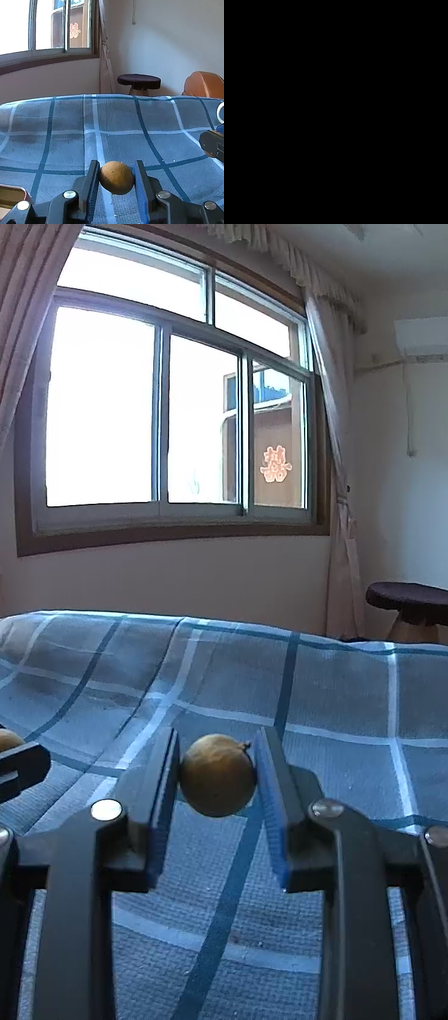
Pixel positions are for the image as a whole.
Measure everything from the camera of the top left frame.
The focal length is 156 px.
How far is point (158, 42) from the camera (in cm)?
210.4
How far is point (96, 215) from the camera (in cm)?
16.0
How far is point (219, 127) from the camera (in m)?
0.131
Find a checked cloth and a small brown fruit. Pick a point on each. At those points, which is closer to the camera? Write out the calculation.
Checked cloth: at (73, 132), depth ~ 31.1 cm
Small brown fruit: at (117, 181), depth ~ 9.9 cm
Depths: 9.9 < 31.1
Closer to the camera: small brown fruit
